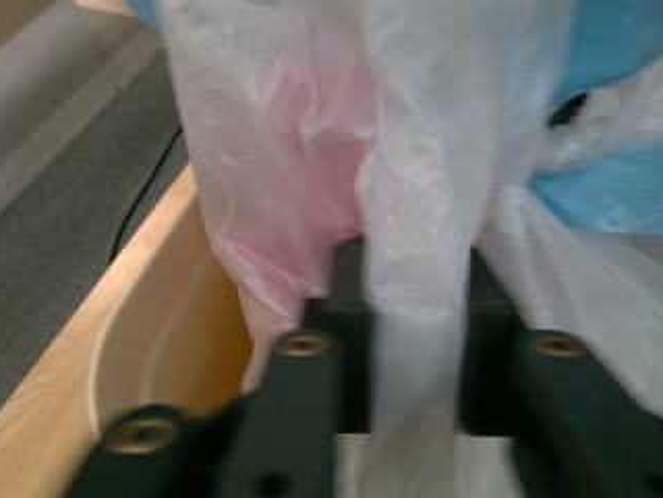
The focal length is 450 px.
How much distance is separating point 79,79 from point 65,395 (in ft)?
5.654

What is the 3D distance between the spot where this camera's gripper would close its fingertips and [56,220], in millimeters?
1597

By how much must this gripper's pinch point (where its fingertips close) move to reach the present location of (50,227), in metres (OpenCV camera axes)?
(-0.879, -0.075, 1.329)

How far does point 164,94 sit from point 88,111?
0.289m

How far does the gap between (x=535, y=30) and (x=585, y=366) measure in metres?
0.056

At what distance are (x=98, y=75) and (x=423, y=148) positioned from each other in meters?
2.042

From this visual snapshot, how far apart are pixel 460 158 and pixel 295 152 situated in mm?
39

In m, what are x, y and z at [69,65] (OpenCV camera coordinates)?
(-1.038, -0.731, 1.854)

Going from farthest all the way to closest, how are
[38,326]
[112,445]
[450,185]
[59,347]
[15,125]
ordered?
[15,125]
[38,326]
[59,347]
[450,185]
[112,445]

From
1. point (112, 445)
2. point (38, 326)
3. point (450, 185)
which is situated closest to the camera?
point (112, 445)

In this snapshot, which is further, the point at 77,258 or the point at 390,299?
the point at 77,258

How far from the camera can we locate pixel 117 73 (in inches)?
70.14

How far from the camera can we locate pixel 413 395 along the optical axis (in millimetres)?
86

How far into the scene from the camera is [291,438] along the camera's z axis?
0.053 m

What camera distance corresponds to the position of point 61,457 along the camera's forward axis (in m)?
0.414

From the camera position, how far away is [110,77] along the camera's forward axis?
1.773 meters

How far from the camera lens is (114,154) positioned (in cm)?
155.6

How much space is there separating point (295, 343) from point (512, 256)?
66mm

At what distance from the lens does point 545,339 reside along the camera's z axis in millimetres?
70

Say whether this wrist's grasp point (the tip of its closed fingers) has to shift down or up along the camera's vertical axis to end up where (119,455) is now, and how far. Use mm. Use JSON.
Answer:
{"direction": "down", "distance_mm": 17}

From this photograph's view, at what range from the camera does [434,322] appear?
3.27 inches

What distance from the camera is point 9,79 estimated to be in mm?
1858

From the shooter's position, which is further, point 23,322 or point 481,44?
point 23,322

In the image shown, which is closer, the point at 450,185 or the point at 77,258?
the point at 450,185

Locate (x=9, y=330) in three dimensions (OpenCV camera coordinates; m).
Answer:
(-0.872, 0.223, 1.277)

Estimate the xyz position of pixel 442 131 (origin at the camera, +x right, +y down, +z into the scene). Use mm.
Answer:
(20, -21, 80)

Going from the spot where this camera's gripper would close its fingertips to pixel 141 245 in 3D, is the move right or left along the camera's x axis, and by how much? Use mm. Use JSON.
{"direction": "left", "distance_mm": 229}
